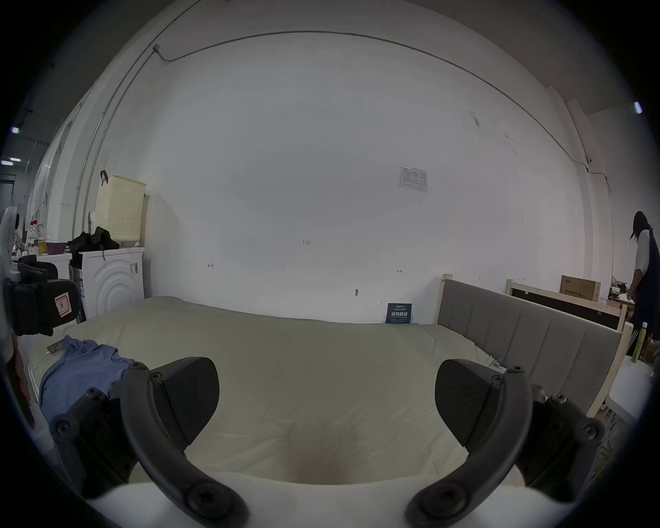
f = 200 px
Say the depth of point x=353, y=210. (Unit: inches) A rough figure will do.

about 46 in

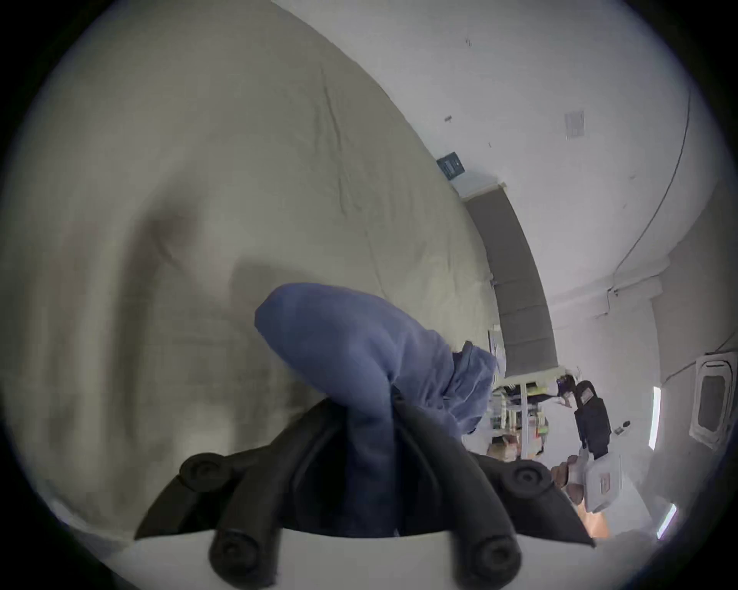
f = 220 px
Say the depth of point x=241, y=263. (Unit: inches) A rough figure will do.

about 5 in

